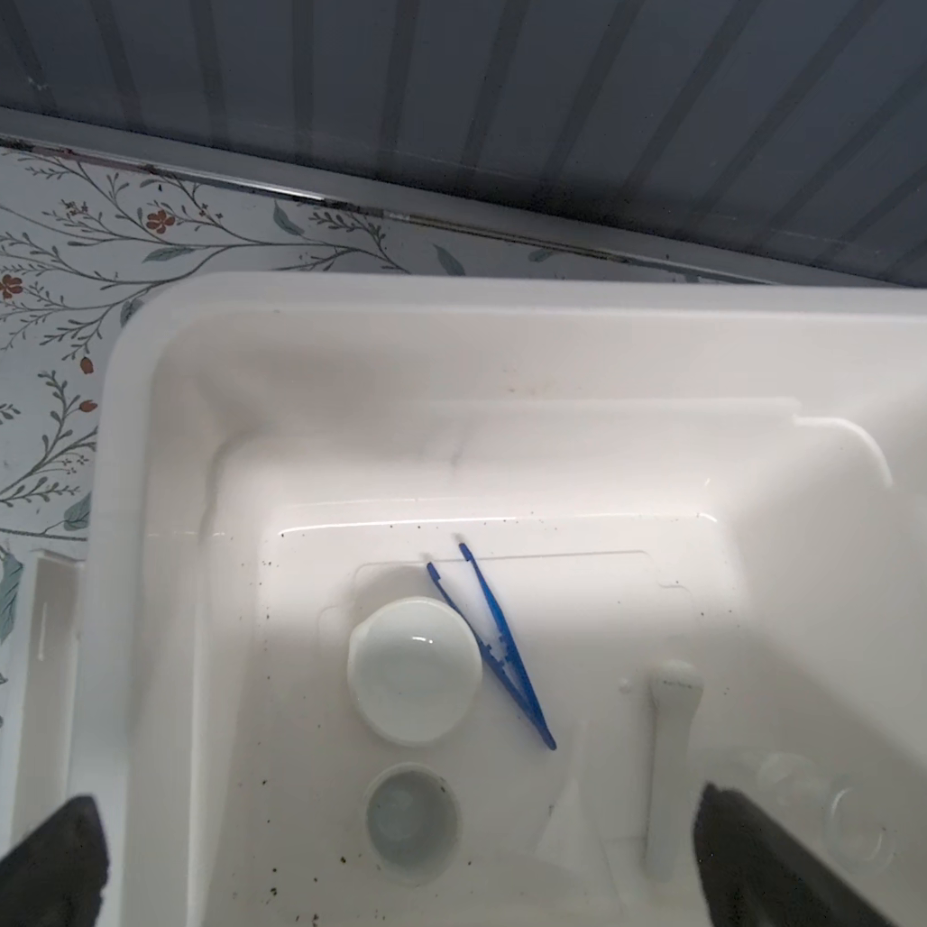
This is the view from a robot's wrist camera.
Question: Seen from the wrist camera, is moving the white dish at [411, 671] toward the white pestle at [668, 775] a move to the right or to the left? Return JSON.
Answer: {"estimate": "right"}

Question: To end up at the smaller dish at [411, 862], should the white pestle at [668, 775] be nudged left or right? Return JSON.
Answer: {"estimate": "left"}

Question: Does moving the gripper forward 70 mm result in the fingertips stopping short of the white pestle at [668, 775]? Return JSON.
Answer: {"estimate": true}

